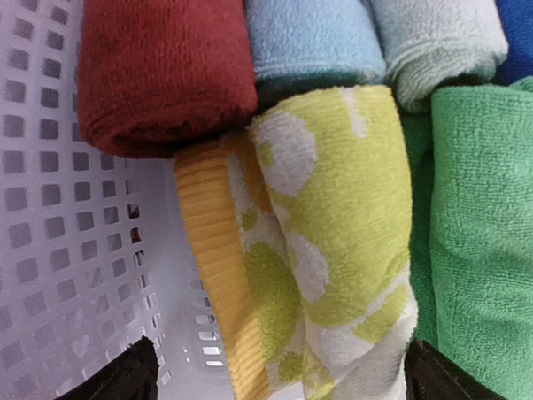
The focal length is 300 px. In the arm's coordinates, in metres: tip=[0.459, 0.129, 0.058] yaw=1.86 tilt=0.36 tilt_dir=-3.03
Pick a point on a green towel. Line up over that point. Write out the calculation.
Green towel: pixel (498, 203)
Spot straight below the gripper: (278, 331)
Error right in the picture ≈ 0.070 m
Error up in the picture ≈ 0.054 m
Picture right, in the arm's axes = (cos(yaw), sin(yaw)) = (cos(1.86), sin(1.86)) = (-0.285, 0.958)
Picture up, in the arm's axes = (-sin(yaw), cos(yaw)) = (-0.958, -0.285)
Move = error right × picture right + error up × picture up = 0.070 × (-0.285, 0.958) + 0.054 × (-0.958, -0.285) = (-0.072, 0.052) m
New position = tip + move = (0.459, 0.129) + (-0.072, 0.052) = (0.387, 0.181) m
Distance to move = √((-0.072)² + 0.052²) = 0.089 m
Lined up already (within 0.02 m)? 0.089 ≥ 0.02, so no
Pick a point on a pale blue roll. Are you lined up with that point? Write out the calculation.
Pale blue roll: pixel (312, 44)
Spot straight below the gripper: (278, 331)
Error right in the picture ≈ 0.009 m
Error up in the picture ≈ 0.102 m
Picture right, in the arm's axes = (cos(yaw), sin(yaw)) = (cos(1.86), sin(1.86)) = (-0.285, 0.958)
Picture up, in the arm's axes = (-sin(yaw), cos(yaw)) = (-0.958, -0.285)
Move = error right × picture right + error up × picture up = 0.009 × (-0.285, 0.958) + 0.102 × (-0.958, -0.285) = (-0.100, -0.020) m
New position = tip + move = (0.459, 0.129) + (-0.100, -0.020) = (0.359, 0.109) m
Distance to move = √((-0.100)² + (-0.020)²) = 0.102 m
Lined up (within 0.02 m)? 0.102 ≥ 0.02, so no
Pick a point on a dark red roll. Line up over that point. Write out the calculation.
Dark red roll: pixel (166, 68)
Spot straight below the gripper: (278, 331)
Error right in the picture ≈ -0.029 m
Error up in the picture ≈ 0.089 m
Picture right, in the arm's axes = (cos(yaw), sin(yaw)) = (cos(1.86), sin(1.86)) = (-0.285, 0.958)
Picture up, in the arm's axes = (-sin(yaw), cos(yaw)) = (-0.958, -0.285)
Move = error right × picture right + error up × picture up = -0.029 × (-0.285, 0.958) + 0.089 × (-0.958, -0.285) = (-0.077, -0.053) m
New position = tip + move = (0.459, 0.129) + (-0.077, -0.053) = (0.382, 0.076) m
Distance to move = √((-0.077)² + (-0.053)²) = 0.093 m
Lined up already (within 0.02 m)? 0.093 ≥ 0.02, so no
